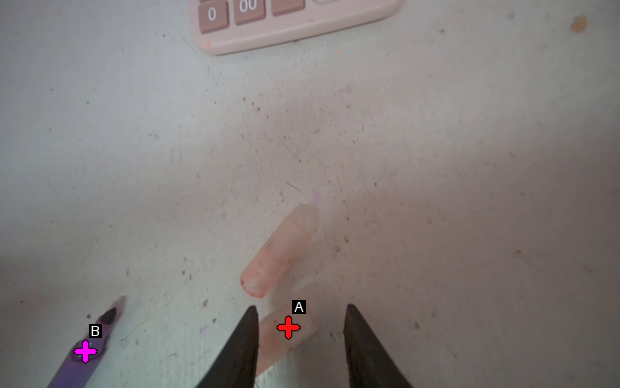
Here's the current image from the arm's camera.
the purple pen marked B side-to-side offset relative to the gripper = Left: 4.4 in.
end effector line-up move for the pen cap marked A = Left: 0.1 in, then down: 0.6 in.
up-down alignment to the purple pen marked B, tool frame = Down: 1.3 in.
